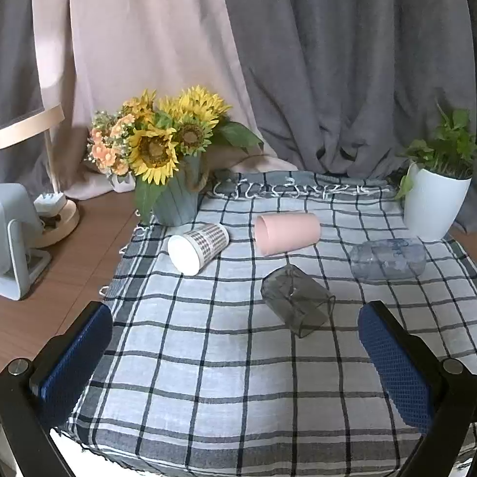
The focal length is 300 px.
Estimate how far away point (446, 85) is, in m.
0.47
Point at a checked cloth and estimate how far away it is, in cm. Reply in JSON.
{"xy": [219, 375], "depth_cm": 34.5}
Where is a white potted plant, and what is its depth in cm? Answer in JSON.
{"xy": [434, 199], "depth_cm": 48.7}
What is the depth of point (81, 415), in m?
0.28
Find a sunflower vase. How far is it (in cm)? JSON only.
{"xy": [175, 199], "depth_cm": 58.9}
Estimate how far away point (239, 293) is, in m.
0.47
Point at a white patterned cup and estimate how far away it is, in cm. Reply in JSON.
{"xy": [197, 247], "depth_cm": 48.0}
